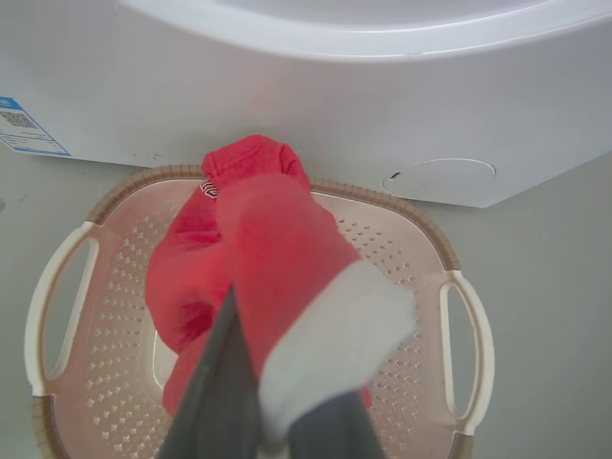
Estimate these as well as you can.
> what depth is pixel 426,169 at
I'd estimate 13.5 inches.
> what depth is pixel 470,34 at
I'd estimate 7.8 inches.
> what depth is pixel 534,396 at
I'd estimate 16.6 inches.
> what depth is pixel 364,48 at
I'd estimate 8.2 inches.
> what depth is pixel 430,264 at
I'd estimate 11.3 inches.
> what depth is pixel 568,287 at
I'd estimate 19.0 inches.
> What distance is pixel 551,387 from the camera at?
It's about 16.9 inches away.
> How far apart are pixel 364,48 and pixel 551,387 in real space, point to point?
Close to 19.3 inches.
